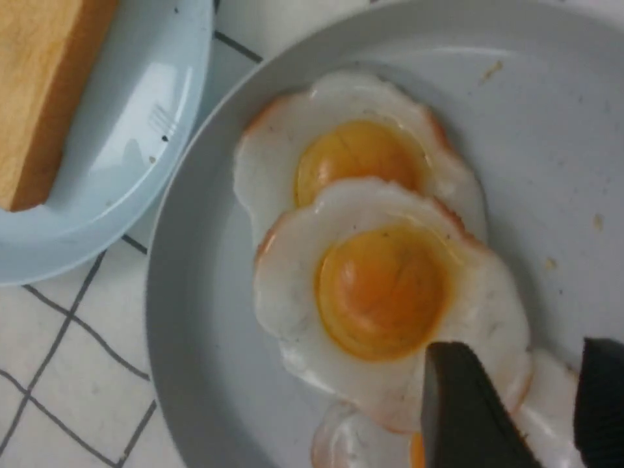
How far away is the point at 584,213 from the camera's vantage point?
0.178m

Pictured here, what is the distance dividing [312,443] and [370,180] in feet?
0.310

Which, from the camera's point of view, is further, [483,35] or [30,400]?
[30,400]

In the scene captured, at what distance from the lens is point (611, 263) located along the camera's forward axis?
6.97 inches

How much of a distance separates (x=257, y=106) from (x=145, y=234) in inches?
2.61

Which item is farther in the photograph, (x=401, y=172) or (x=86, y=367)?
(x=86, y=367)

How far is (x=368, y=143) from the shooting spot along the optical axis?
0.182m

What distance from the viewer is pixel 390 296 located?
172 millimetres

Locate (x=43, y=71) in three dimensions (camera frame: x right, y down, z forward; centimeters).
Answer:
(-8.9, -5.4, 19.4)

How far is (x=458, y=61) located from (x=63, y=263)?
0.148 m

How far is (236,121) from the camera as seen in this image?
7.41 inches

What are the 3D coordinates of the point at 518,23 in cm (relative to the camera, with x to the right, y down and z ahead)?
(5.7, -5.9, 16.8)

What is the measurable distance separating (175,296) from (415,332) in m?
0.083

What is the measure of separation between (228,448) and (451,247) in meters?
0.106

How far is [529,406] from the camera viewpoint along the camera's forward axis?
0.181m

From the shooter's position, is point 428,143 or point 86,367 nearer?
point 428,143

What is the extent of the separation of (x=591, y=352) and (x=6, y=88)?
0.194 metres

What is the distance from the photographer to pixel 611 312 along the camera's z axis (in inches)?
7.02

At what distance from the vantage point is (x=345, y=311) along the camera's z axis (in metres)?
0.176

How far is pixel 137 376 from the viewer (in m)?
0.222

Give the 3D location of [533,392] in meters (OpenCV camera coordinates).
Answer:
(0.067, 0.048, 0.180)
